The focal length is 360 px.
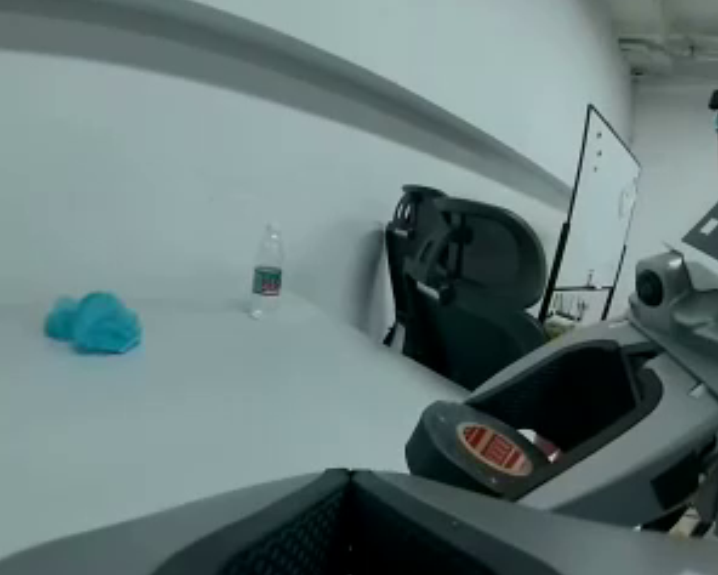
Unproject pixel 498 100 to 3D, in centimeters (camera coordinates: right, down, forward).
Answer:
(64.4, -86.4, 154.2)

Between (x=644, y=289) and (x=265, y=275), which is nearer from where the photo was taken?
(x=644, y=289)

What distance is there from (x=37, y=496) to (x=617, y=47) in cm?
423.5

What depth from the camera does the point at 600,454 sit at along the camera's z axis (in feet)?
0.360

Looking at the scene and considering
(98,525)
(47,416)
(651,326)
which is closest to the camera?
(651,326)

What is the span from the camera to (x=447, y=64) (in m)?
1.282

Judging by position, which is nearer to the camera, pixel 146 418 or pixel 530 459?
pixel 530 459

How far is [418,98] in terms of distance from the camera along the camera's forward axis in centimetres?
124.7

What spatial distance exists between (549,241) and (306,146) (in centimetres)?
201.9

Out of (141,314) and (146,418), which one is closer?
(146,418)

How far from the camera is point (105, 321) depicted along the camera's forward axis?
0.539 m

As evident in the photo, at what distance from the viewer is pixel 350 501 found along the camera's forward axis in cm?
9.4

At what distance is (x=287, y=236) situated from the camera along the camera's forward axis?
1181 millimetres

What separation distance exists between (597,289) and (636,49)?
8.162ft

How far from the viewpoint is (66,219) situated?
2.440ft

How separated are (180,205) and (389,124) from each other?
2.681 feet

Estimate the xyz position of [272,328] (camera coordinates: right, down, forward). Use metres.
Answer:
(-0.189, 0.090, 0.784)

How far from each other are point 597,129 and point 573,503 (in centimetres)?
196.9

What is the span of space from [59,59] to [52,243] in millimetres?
446

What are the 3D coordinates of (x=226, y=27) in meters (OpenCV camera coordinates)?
(-0.341, -0.689, 0.821)

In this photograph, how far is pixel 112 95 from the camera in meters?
0.740

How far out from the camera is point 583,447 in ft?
0.383

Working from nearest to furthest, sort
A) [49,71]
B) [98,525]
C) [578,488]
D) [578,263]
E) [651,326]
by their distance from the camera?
1. [578,488]
2. [651,326]
3. [98,525]
4. [49,71]
5. [578,263]
